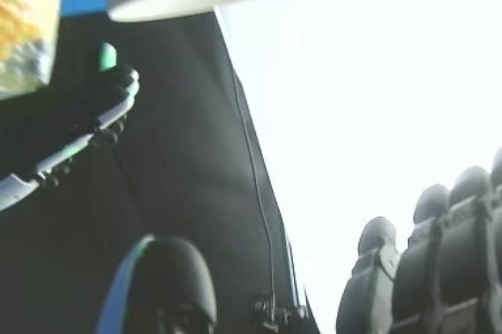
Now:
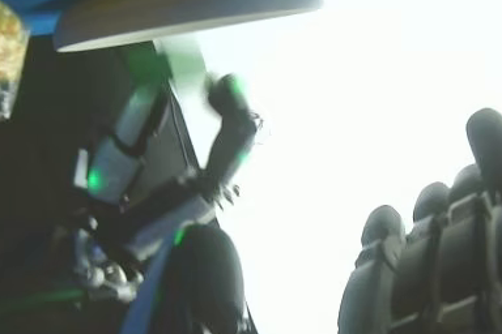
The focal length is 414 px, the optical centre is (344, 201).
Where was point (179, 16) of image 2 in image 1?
out of view
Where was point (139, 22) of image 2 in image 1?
out of view
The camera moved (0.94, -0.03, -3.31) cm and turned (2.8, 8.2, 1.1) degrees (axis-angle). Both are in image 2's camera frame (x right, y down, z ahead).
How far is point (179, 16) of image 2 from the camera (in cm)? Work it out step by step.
Match in image 1: out of view, so can't triangulate
Depth by eye: about 22.5 cm
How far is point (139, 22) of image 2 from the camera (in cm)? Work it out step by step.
Match in image 1: out of view, so can't triangulate
Depth by eye: about 22.8 cm
